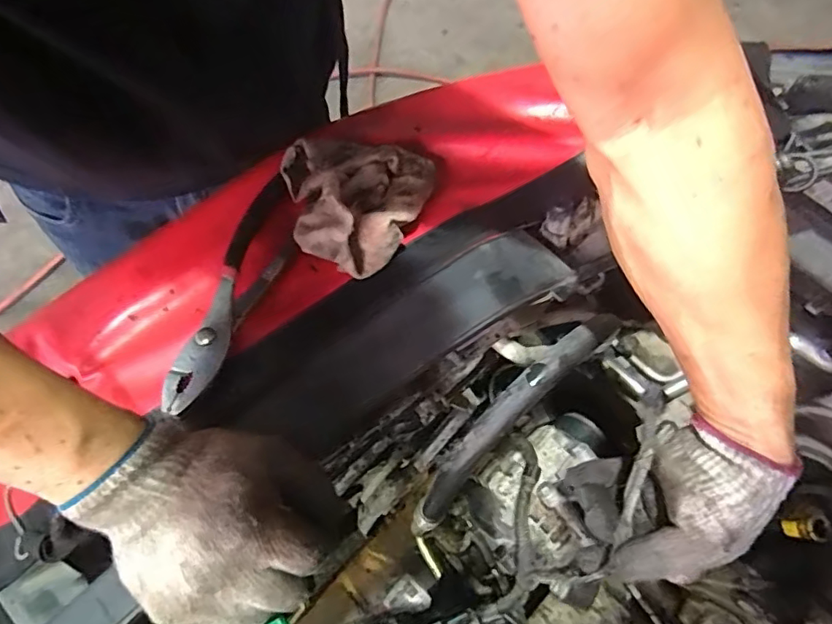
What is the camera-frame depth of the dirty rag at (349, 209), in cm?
44.5
